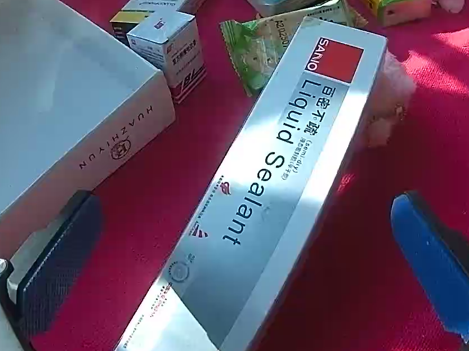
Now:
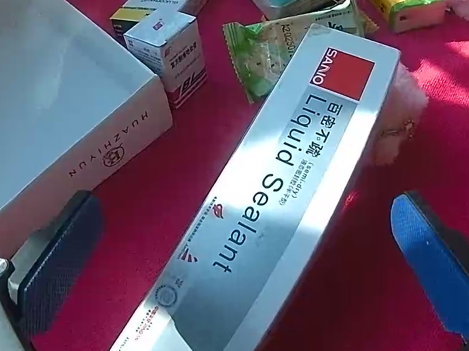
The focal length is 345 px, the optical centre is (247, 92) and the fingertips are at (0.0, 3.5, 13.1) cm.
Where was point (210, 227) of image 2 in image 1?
[219, 204]
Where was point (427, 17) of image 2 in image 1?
[413, 10]
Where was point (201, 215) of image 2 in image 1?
[209, 194]
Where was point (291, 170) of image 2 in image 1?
[291, 148]
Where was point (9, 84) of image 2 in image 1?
[12, 87]
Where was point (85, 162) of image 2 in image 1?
[94, 155]
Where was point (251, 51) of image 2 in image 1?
[247, 47]
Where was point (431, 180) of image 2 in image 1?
[423, 163]
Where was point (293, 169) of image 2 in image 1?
[293, 147]
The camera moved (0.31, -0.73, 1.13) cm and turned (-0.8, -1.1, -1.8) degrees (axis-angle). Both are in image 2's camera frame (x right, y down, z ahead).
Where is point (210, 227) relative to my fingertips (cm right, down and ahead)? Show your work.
Match in image 1: (219, 204)
Lens distortion: too large to triangulate
Estimated depth ≈ 11.3 cm
Right of the camera ≈ -1.3 cm
Down from the camera ≈ 4.7 cm
From the fingertips = (right, down, depth) - fingertips = (-1.3, 4.7, 11.3) - (0.0, 3.5, 13.1) = (-1.3, 1.2, -1.8) cm
Between the fingers? yes
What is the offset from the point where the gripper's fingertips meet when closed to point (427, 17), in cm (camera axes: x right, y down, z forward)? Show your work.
Match in image 1: (413, 10)
Lens distortion: too large to triangulate
Estimated depth ≈ 24.7 cm
Right of the camera ≈ 14.5 cm
Down from the camera ≈ -6.1 cm
From the fingertips = (right, down, depth) - fingertips = (14.5, -6.1, 24.7) - (0.0, 3.5, 13.1) = (14.5, -9.6, 11.6) cm
Between the fingers? no
